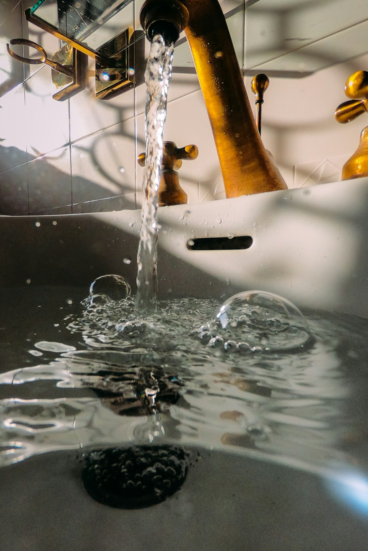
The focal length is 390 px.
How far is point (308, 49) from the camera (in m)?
0.237
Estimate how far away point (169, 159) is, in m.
0.242
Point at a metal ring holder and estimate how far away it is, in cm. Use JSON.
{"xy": [62, 69], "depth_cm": 35.8}
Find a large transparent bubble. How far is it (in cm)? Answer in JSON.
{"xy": [257, 324], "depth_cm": 15.2}
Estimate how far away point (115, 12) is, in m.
0.327
